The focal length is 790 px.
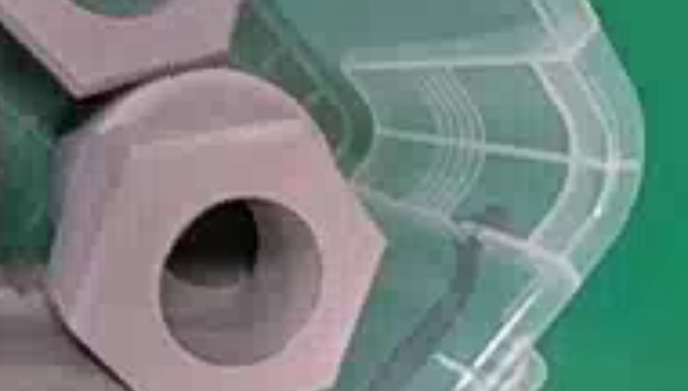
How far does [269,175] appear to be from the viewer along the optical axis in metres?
0.222

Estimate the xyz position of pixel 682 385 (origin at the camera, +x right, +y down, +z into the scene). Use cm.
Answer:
(21.2, 12.0, 48.9)

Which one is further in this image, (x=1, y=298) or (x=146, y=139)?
(x=1, y=298)

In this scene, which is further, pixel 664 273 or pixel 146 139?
pixel 664 273

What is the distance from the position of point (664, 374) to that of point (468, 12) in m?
0.335

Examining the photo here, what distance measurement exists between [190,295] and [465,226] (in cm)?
9.7

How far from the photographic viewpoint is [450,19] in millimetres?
246

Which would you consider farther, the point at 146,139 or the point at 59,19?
the point at 59,19

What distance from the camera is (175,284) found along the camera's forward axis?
0.265 metres

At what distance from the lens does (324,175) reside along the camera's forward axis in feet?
0.758

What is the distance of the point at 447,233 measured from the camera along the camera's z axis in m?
0.277

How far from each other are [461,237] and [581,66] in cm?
7.2

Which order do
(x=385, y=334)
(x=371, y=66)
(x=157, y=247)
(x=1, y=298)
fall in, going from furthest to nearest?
1. (x=371, y=66)
2. (x=385, y=334)
3. (x=1, y=298)
4. (x=157, y=247)

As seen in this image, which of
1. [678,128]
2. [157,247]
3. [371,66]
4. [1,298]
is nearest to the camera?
[157,247]

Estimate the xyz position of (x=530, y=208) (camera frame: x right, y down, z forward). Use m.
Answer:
(0.059, 0.005, 0.253)

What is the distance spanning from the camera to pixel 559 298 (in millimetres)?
236

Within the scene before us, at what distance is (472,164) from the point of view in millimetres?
285

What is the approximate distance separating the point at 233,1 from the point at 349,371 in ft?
0.423

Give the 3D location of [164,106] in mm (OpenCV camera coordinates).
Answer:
(-54, -26, 235)

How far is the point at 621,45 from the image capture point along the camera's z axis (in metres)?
0.424

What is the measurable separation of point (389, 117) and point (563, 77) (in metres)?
0.110

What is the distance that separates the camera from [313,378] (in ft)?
0.779

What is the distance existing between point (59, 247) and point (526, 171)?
0.150 meters
